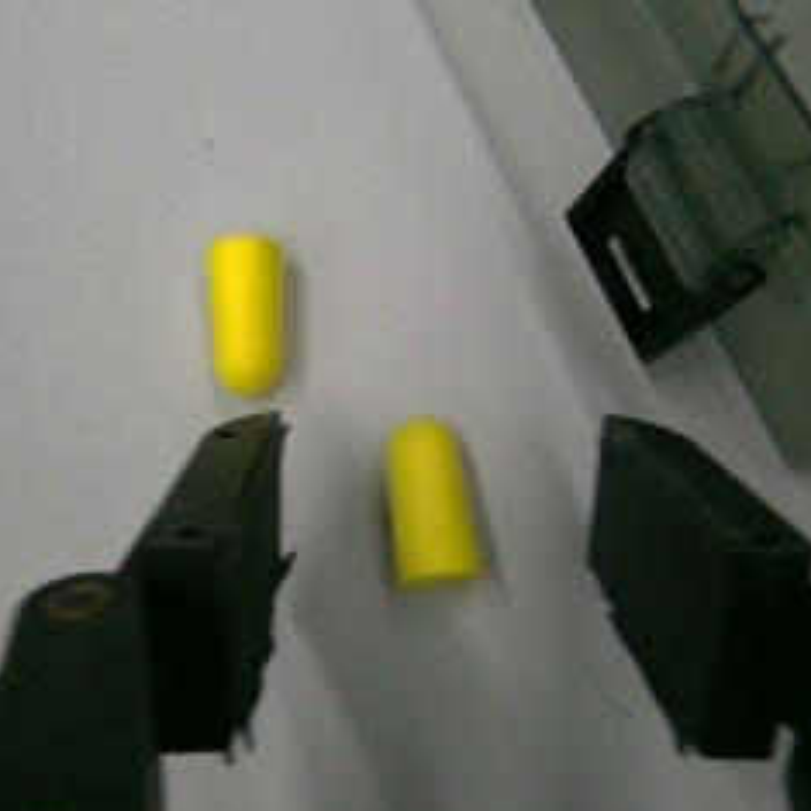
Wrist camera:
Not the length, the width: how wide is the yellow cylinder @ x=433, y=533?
1.1 cm
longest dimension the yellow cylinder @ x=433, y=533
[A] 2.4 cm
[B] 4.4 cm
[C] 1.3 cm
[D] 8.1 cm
A
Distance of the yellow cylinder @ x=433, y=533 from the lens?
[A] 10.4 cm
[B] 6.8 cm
A
